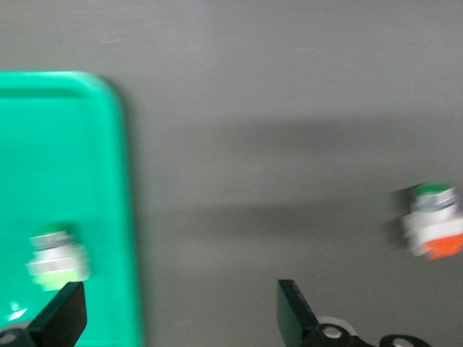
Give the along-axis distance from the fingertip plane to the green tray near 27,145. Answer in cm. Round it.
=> 16
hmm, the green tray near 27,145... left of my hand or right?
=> left
